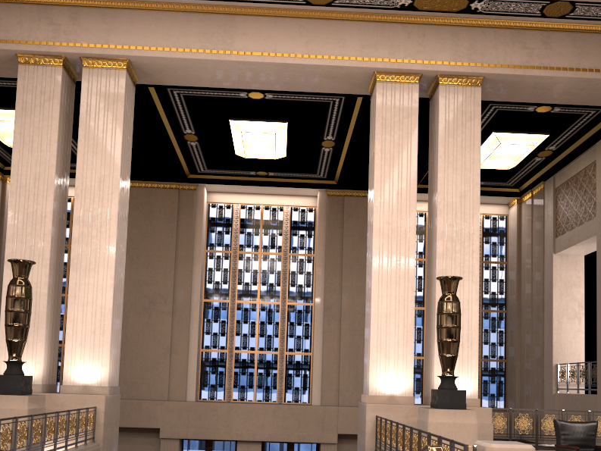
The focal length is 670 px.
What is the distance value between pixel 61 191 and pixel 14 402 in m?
3.88

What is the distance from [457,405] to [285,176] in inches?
383

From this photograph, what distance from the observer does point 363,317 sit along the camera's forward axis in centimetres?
1718

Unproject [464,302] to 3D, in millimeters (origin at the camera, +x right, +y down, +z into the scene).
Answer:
(2615, 1217, 10599)

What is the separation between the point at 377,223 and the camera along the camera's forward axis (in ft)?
35.6

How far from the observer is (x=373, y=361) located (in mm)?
10321

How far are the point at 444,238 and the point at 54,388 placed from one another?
678 cm

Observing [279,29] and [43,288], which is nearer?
[43,288]

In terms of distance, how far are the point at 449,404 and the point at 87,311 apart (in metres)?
5.68

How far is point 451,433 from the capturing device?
8555 millimetres

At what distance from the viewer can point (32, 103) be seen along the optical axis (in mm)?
11106

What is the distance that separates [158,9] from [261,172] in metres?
6.36

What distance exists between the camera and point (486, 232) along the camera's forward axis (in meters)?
18.5

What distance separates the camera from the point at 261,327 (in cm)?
1769

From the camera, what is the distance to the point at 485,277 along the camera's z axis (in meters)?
18.2

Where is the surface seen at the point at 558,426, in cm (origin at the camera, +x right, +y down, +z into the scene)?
(369, 285, 923)

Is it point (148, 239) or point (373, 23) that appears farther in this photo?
point (148, 239)

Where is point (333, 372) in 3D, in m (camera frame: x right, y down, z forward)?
(0.84, 3.77, 16.86)

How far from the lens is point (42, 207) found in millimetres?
10723

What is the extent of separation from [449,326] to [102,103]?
651cm

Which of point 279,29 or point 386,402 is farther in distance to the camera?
point 279,29

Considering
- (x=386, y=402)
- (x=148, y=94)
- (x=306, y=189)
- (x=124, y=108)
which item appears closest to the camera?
(x=386, y=402)

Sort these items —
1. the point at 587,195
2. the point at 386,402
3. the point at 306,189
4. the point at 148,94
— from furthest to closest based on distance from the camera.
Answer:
the point at 306,189 → the point at 587,195 → the point at 148,94 → the point at 386,402
